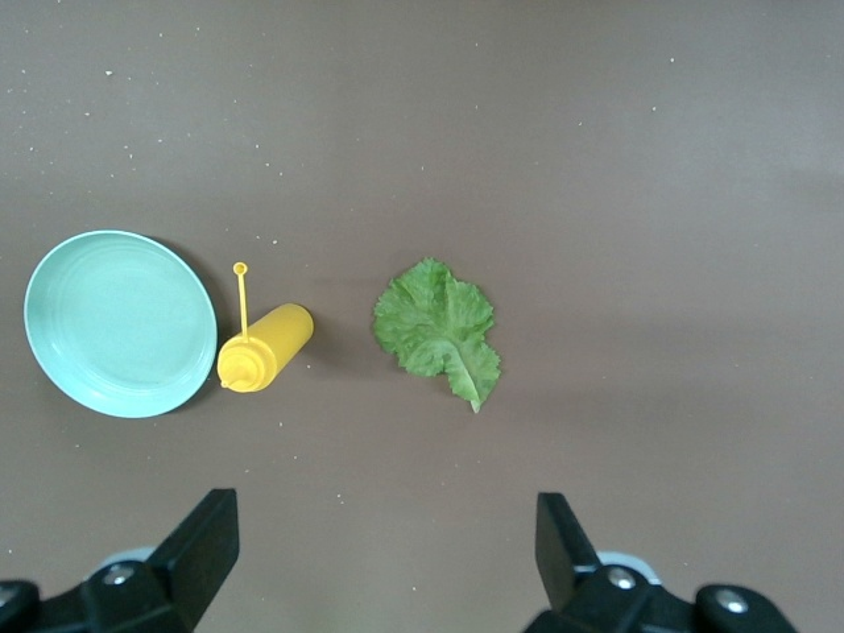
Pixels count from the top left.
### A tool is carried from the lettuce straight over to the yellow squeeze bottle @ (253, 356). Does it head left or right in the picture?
left

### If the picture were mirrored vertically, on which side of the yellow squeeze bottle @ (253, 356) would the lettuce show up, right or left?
right

